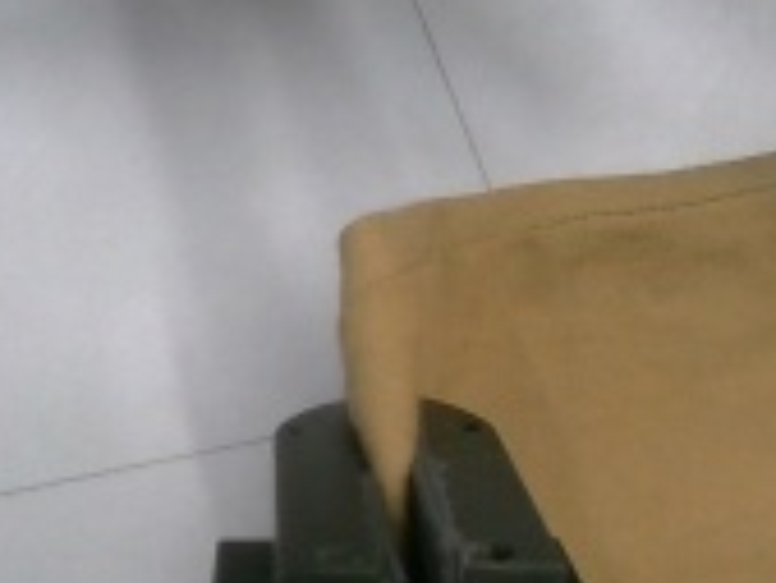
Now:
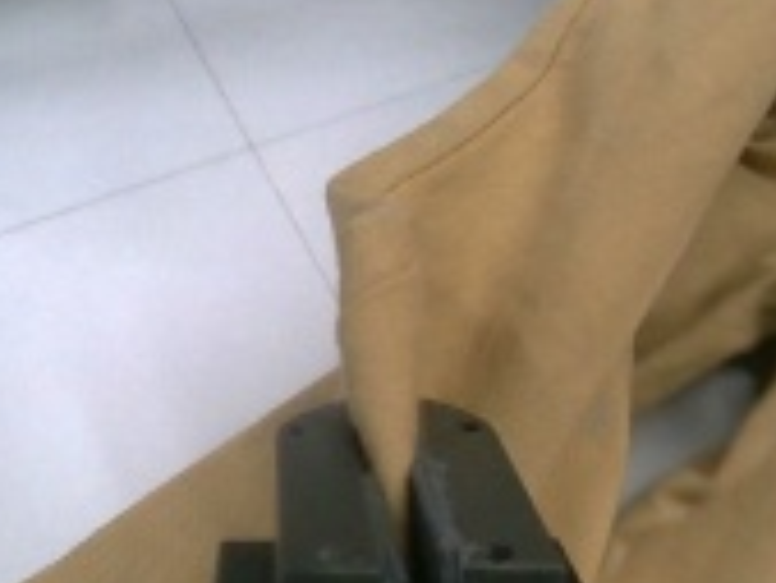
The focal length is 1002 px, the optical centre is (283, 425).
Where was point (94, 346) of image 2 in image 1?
out of view
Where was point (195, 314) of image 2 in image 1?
out of view
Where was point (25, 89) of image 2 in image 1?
[214, 189]
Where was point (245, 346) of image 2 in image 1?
out of view
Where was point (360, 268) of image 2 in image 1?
moved
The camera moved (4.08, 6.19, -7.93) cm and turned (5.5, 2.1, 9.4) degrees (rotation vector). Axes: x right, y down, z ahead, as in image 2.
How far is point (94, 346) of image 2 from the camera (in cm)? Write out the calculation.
Match in image 1: out of view, so can't triangulate
Depth ≈ 20.1 cm
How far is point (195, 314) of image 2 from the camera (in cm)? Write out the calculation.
Match in image 1: out of view, so can't triangulate
Depth ≈ 20.3 cm
